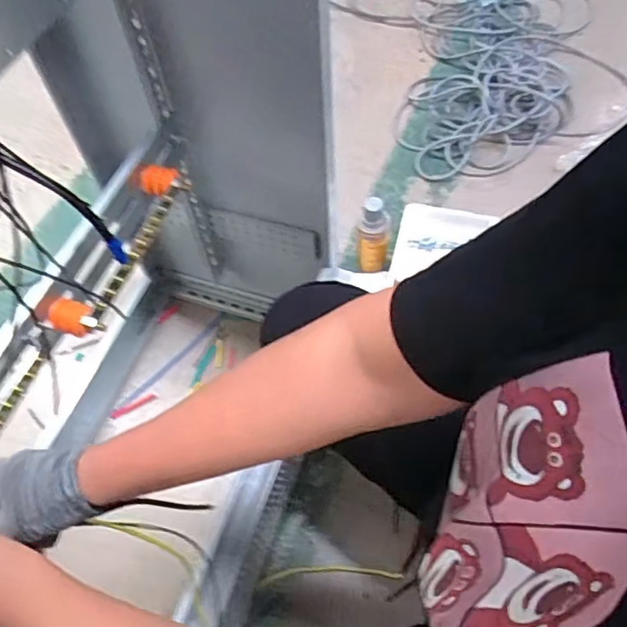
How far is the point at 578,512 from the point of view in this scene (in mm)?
235

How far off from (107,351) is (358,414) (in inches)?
28.04

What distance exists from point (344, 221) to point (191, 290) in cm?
33.7

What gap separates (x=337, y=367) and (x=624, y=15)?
1.487 meters

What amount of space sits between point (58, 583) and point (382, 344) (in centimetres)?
25.1

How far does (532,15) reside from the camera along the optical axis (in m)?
1.447

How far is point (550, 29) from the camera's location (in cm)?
140.0

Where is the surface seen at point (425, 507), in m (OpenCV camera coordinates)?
(0.126, 0.220, 0.663)

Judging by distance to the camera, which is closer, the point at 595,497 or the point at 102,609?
the point at 595,497

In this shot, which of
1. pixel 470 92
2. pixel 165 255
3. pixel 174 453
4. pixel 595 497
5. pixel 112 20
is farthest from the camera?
pixel 470 92

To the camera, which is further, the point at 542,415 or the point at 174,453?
the point at 174,453

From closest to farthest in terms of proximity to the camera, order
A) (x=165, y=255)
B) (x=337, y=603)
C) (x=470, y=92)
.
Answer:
(x=337, y=603)
(x=165, y=255)
(x=470, y=92)

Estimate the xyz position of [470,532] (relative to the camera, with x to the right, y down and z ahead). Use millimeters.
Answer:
(74, 103, 277)

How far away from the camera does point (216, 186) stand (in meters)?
0.804

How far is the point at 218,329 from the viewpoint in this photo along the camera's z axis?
1.027 meters

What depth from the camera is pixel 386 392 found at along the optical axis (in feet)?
1.212

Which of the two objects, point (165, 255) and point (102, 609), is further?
point (165, 255)

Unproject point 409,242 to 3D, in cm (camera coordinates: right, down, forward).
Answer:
(18.1, -13.5, 109.6)

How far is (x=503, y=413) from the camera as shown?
10.74 inches

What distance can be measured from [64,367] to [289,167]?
1.712 ft

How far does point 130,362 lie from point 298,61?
0.590m

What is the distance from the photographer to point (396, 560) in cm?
82.6

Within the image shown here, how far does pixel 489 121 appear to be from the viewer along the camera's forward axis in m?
1.221
